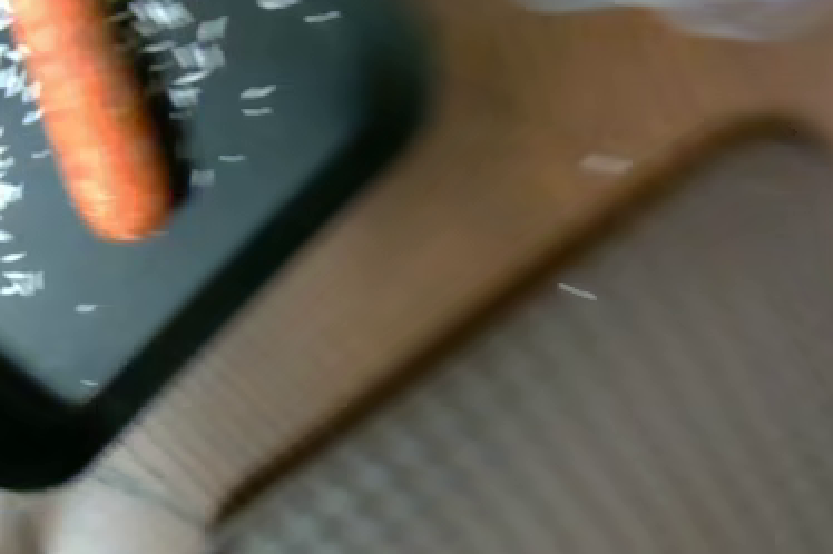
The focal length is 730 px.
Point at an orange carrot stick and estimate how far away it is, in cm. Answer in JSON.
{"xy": [112, 161], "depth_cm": 20.9}
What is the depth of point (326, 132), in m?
0.24
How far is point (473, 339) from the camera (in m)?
0.27
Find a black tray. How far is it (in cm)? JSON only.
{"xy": [18, 394], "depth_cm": 25.4}
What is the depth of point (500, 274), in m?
0.27
